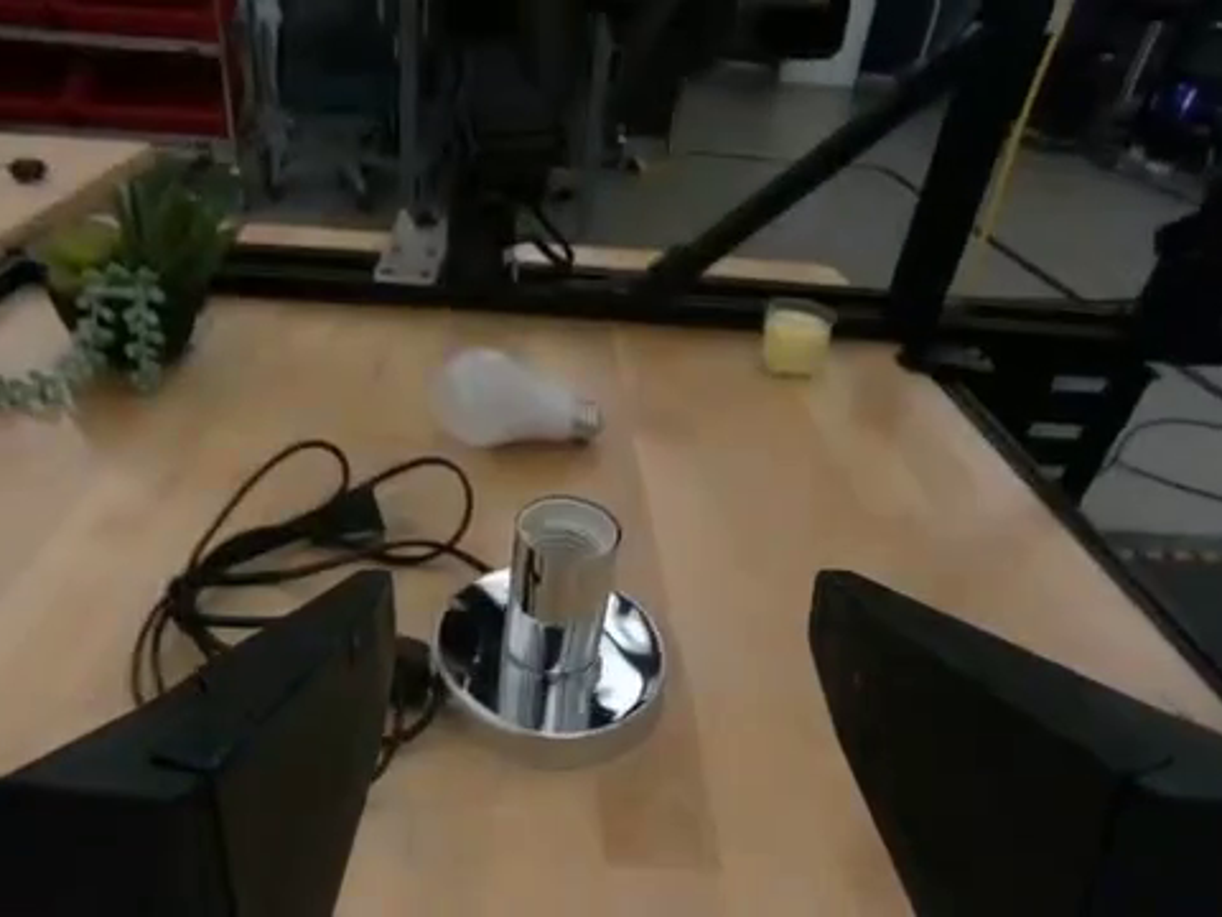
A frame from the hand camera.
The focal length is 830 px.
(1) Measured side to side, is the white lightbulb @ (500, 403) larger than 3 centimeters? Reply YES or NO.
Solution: YES
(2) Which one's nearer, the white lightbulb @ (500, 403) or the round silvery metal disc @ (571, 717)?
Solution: The round silvery metal disc
